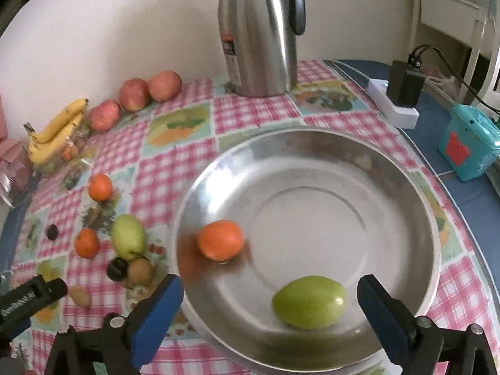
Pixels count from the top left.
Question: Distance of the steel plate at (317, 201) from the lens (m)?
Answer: Approximately 0.213m.

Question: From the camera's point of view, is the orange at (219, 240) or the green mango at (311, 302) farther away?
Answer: The orange lies farther out.

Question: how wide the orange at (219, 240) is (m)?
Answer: Somewhere near 0.038m.

